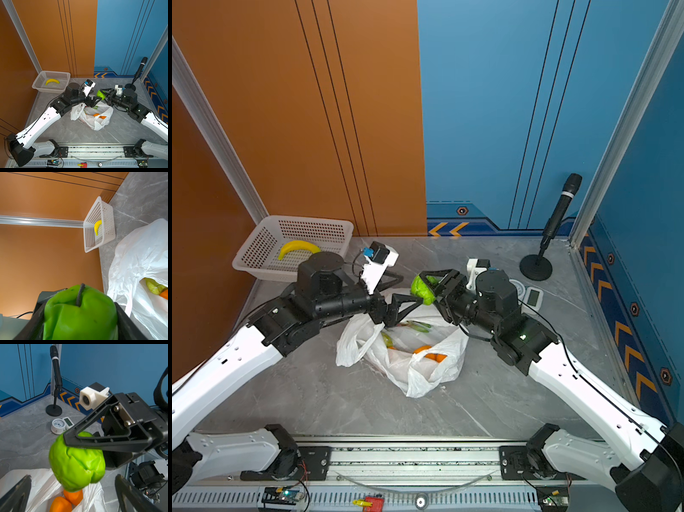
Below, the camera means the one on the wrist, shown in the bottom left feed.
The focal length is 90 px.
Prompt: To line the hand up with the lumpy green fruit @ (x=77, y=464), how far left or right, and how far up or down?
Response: Right: 0.5 cm / up: 1.8 cm.

